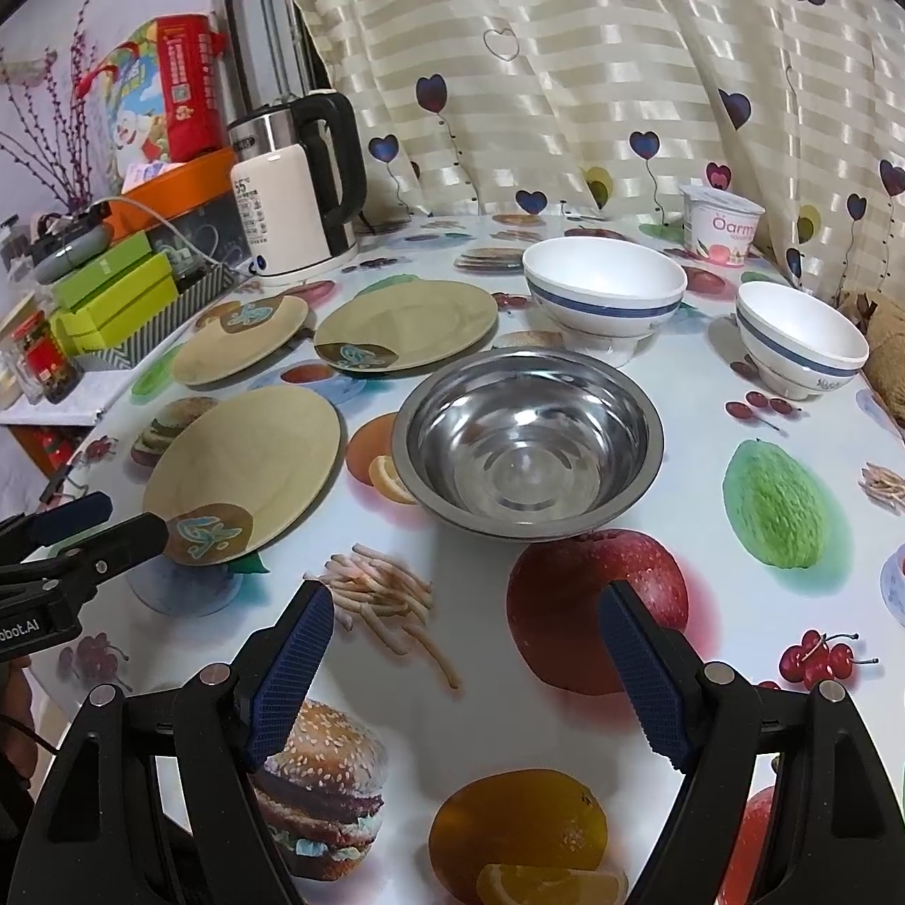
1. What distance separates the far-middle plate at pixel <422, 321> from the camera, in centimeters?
About 33.9 cm
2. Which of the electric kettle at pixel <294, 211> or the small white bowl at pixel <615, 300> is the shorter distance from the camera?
The small white bowl
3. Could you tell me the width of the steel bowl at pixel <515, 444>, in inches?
About 5.0 in
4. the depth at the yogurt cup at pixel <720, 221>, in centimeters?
About 37.6 cm
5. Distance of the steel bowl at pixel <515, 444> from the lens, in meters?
About 0.236 m
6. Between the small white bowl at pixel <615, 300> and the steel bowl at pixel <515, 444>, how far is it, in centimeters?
About 10.2 cm
